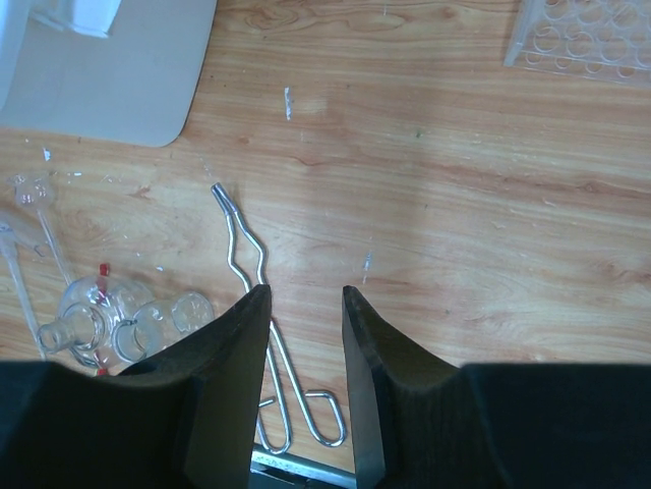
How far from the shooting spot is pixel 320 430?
33.4cm

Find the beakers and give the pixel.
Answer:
(153,316)

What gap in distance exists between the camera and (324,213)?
32.0 cm

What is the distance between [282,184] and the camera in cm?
32.7

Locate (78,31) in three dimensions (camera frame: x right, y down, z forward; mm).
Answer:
(-125, -108, 201)

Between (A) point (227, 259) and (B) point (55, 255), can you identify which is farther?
(B) point (55, 255)

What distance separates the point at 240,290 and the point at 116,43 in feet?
0.661

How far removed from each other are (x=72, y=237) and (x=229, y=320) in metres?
0.357

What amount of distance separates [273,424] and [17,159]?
36.3 centimetres

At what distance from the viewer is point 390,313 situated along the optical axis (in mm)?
312

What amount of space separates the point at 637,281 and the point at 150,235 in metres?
0.387

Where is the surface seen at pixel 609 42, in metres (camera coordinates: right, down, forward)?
(0.192, -0.133, 0.262)

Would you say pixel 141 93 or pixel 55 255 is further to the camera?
pixel 55 255

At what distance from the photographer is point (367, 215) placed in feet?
1.020

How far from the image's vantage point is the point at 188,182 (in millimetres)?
349

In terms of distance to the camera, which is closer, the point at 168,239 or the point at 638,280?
the point at 638,280

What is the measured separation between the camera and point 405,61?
0.970ft

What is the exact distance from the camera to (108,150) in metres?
0.368
